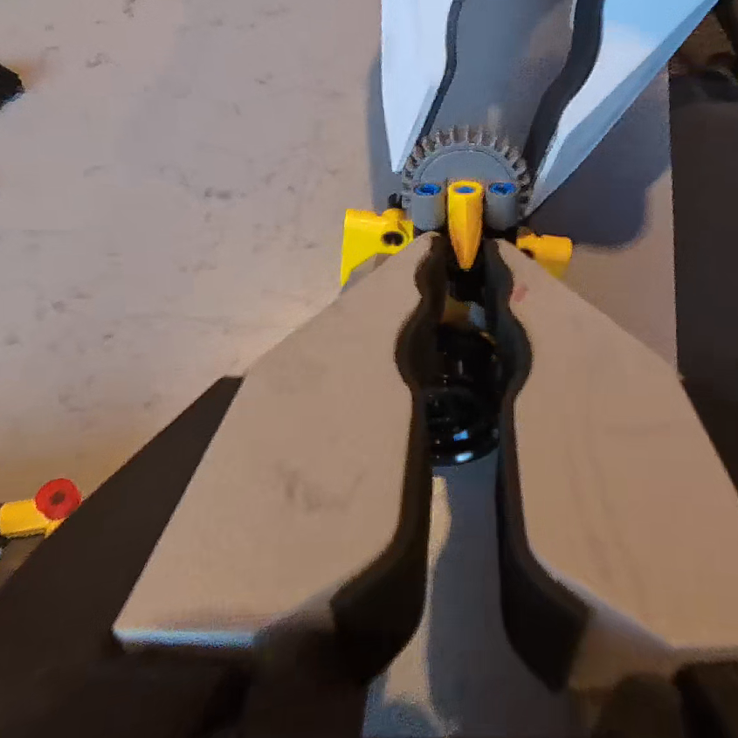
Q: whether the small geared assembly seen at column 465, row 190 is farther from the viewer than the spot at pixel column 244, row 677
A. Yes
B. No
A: A
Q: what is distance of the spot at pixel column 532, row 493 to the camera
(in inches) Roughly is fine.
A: 3 in
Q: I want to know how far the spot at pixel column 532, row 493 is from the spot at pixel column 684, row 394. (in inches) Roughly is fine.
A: 1 in
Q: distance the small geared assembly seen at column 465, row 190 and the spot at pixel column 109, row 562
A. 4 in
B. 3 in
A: A
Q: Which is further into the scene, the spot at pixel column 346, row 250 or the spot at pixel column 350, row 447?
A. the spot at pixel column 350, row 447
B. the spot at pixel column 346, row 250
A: B
